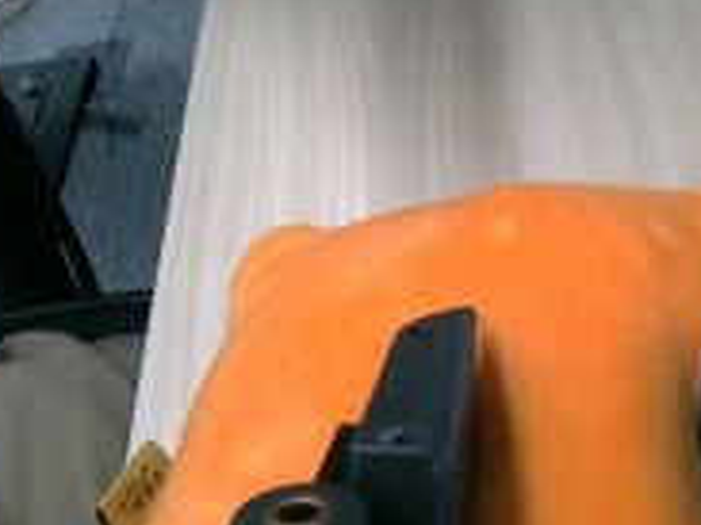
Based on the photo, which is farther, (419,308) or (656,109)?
(656,109)

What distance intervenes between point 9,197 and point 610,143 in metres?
0.351

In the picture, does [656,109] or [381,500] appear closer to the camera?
[381,500]

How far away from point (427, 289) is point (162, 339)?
5.79 inches

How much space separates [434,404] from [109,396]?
27.0 cm

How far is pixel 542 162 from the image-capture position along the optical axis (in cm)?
24.3

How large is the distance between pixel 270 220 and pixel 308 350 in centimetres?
15.5

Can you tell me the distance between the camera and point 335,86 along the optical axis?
28.4 centimetres

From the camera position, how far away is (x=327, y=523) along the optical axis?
0.065 meters

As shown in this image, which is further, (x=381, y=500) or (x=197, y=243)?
(x=197, y=243)

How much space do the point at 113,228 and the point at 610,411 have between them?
4.101ft

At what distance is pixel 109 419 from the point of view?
318mm

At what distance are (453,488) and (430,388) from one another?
1.1 cm

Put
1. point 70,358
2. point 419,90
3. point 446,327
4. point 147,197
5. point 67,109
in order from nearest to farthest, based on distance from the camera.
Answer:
point 446,327 < point 419,90 < point 70,358 < point 147,197 < point 67,109

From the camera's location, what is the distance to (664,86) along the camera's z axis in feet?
0.823

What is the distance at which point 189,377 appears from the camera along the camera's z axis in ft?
0.736

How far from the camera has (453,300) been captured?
0.098m

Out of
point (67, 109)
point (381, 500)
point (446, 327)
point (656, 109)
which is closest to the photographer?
point (381, 500)

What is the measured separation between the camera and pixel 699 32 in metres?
0.262

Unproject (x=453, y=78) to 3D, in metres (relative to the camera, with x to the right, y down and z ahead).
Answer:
(0.034, -0.060, 0.274)

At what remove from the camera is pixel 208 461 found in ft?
0.324

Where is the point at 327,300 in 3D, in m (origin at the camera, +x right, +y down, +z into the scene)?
(-0.002, 0.005, 0.107)

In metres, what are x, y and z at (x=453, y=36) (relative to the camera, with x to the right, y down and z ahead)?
(0.036, -0.077, 0.287)
